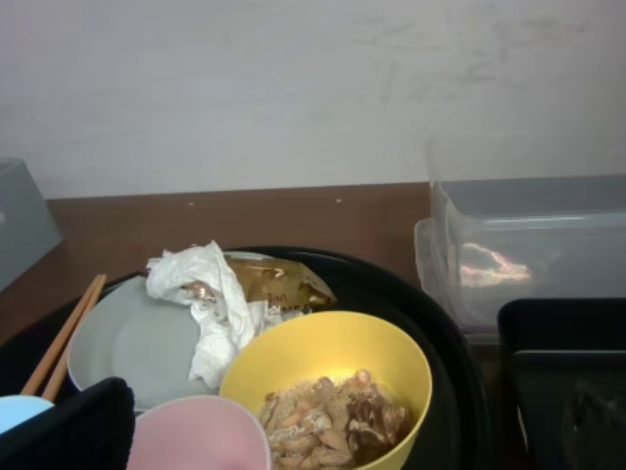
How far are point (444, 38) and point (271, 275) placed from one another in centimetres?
36.0

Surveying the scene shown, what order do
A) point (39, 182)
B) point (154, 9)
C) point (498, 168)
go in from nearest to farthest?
point (154, 9) < point (498, 168) < point (39, 182)

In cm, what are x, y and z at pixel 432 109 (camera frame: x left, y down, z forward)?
(-15.1, -15.8, 56.0)

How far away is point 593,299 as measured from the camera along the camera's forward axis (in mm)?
294

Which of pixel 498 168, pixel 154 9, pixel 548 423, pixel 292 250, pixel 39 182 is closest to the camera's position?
pixel 548 423

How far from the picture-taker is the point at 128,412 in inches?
3.79

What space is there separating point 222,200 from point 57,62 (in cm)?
26.4

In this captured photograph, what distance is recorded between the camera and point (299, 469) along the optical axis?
0.792 ft

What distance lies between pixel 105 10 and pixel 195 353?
17.24 inches

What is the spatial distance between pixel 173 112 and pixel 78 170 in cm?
17.8

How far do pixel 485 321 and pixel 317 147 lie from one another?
13.91 inches

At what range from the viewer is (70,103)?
61.8 centimetres

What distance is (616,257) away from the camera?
0.285m

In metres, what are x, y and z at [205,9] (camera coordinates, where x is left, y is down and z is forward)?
(0.124, -0.264, 0.537)

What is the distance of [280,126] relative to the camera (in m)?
0.598

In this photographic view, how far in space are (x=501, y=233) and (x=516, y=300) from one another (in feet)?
0.175

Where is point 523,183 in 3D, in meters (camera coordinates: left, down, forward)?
(-0.233, -0.057, 0.484)

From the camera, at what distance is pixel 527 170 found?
584 millimetres

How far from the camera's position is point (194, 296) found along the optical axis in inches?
14.95

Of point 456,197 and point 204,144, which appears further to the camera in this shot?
point 204,144

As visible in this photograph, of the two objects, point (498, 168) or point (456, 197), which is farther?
point (498, 168)

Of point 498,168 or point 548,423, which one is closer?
point 548,423

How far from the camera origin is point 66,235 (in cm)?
58.3
